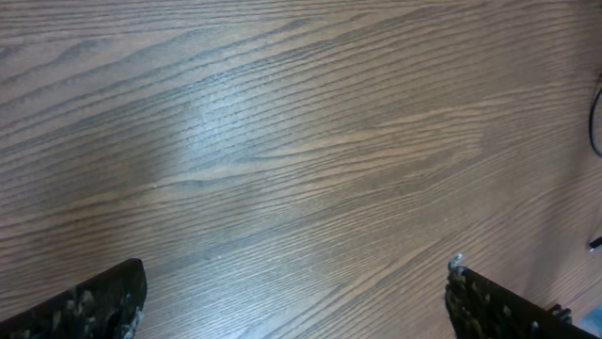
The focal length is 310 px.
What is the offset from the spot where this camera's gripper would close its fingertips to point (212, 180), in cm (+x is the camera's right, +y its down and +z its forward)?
(-8.1, -2.4, 18.5)

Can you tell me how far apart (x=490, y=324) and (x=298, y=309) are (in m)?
0.277

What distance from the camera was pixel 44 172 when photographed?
23.3 cm

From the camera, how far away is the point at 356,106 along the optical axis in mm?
332

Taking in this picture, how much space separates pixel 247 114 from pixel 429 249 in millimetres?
282

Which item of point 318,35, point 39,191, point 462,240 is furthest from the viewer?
point 462,240

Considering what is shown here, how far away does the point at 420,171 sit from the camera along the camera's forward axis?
0.374 m

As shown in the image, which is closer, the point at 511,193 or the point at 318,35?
the point at 318,35

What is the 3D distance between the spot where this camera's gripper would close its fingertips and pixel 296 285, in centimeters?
24.4

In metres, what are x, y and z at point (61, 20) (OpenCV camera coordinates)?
(-0.182, -0.113, 0.229)

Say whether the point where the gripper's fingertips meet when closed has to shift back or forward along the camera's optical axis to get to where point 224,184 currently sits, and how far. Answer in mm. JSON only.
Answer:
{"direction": "forward", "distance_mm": 190}

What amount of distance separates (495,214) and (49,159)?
51.6cm

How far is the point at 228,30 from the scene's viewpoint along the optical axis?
0.275 m

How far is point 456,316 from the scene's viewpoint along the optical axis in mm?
90

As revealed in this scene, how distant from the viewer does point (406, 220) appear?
0.372 meters

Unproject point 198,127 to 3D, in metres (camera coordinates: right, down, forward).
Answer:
(-0.093, -0.038, 0.272)

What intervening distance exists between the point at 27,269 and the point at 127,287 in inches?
8.87

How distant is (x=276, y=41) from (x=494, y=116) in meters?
0.317

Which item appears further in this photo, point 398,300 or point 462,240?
point 462,240

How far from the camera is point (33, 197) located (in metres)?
0.231

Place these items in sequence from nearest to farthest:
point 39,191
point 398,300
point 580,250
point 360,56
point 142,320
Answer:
point 39,191 < point 142,320 < point 360,56 < point 398,300 < point 580,250

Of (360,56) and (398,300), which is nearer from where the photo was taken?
(360,56)

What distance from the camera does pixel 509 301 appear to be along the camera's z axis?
7.0 cm

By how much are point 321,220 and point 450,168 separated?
0.626ft

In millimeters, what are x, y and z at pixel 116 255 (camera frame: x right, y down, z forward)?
(-157, 72, 256)

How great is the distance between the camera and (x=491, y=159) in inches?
16.54

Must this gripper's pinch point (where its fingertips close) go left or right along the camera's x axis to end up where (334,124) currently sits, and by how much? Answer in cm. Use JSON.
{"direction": "right", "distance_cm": 3.5}
